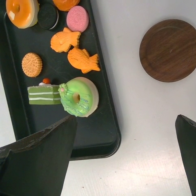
<question>distance from camera to the dark wooden coaster near [170, 50]? [inches] Roughly is fine.</question>
<answer>Approx. 9 in.</answer>
<question>distance from camera to point [99, 43]? [inches] Roughly is fine.</question>
<answer>Approx. 11 in.</answer>
<question>distance from camera to point [126, 147]? [inches] Roughly is fine.</question>
<answer>Approx. 12 in.</answer>
